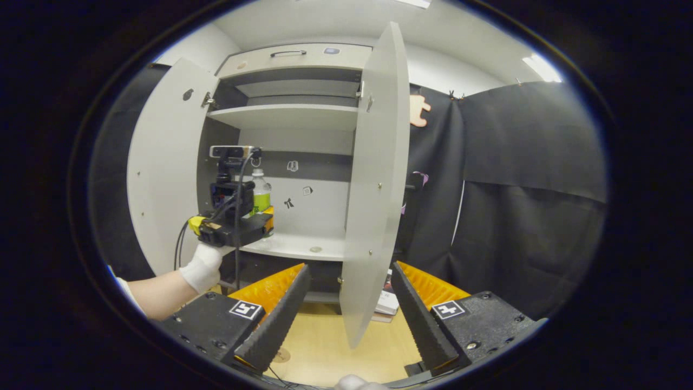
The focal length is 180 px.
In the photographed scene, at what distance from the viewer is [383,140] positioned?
19.8cm

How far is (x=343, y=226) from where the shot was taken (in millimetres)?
665

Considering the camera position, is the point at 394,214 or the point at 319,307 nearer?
the point at 394,214

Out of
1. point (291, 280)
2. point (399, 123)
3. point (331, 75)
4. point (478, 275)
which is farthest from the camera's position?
point (478, 275)

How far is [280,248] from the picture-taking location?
442 mm

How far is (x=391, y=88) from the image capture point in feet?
0.554

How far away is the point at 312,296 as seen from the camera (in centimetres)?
53.0

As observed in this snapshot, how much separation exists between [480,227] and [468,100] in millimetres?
980

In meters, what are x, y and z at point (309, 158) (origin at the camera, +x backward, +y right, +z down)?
(-0.613, -0.141, -0.168)

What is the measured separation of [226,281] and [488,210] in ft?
4.374

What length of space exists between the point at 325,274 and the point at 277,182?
1.487 ft

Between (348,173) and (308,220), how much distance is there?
254 millimetres

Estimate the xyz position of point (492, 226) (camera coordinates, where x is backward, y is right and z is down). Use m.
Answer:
(-0.712, 0.822, 0.177)

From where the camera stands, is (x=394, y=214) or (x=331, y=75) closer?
(x=394, y=214)

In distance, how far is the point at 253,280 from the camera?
0.521m

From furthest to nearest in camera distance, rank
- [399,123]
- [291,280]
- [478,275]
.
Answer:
1. [478,275]
2. [399,123]
3. [291,280]

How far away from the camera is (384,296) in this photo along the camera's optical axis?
540mm

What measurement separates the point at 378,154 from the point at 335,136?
1.449 ft

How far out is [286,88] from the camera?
1.643ft

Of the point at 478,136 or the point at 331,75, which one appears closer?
the point at 331,75

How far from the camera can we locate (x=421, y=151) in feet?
3.111

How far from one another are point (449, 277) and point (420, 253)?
0.340 meters

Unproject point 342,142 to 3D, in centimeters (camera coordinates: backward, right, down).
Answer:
(-61.1, -1.8, -23.6)
